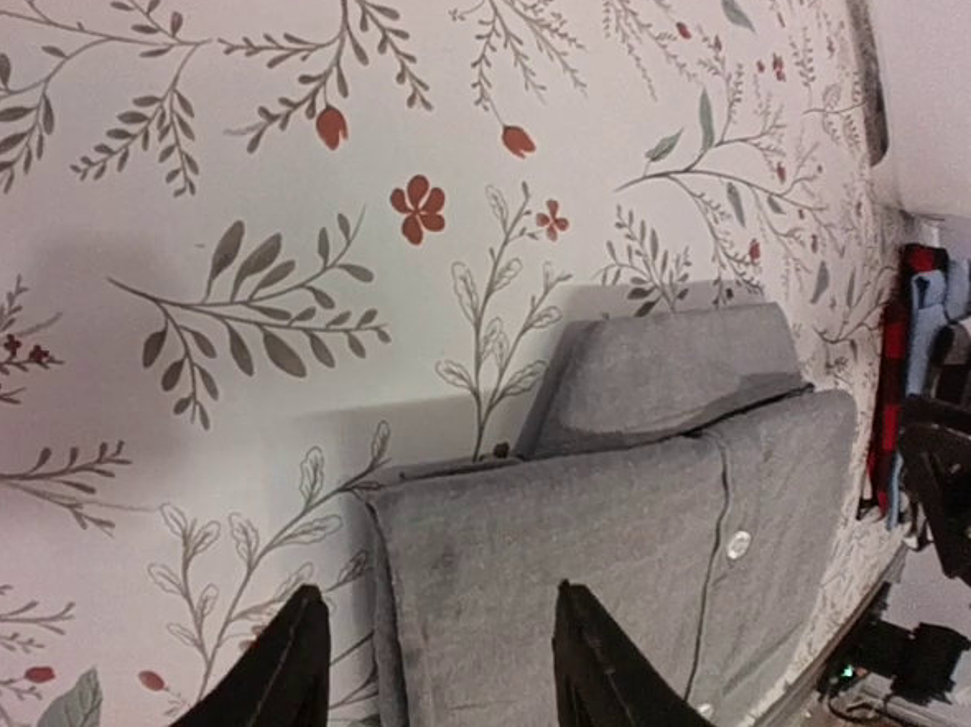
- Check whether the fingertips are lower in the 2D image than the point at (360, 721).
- no
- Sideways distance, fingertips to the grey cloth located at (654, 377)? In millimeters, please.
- right by 68 millimeters
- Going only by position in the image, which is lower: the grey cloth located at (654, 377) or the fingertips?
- the fingertips
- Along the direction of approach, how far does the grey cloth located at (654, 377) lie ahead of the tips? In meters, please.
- 0.085 meters
